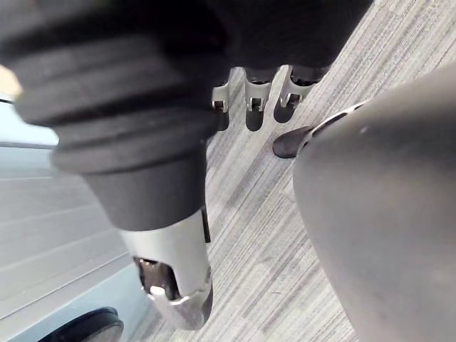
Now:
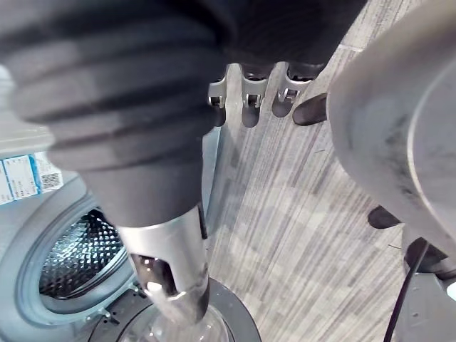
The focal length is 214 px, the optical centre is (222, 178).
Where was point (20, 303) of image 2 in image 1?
out of view
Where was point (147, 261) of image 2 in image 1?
on the gripper
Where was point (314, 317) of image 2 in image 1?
out of view
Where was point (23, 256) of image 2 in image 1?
out of view
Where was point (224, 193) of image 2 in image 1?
hidden
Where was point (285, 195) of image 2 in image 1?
[233, 324]
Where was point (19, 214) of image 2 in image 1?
out of view
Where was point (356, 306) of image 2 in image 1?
out of view
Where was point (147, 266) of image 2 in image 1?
on the gripper
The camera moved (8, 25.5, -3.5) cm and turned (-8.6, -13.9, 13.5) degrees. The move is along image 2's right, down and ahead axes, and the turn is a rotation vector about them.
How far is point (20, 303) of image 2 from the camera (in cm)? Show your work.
Same point in image 1: out of view, so can't triangulate
Depth by eye ≈ 33.2 cm
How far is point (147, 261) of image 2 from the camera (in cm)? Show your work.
Same point in image 1: it moves with the camera, so can't triangulate
Depth by eye ≈ 6.5 cm
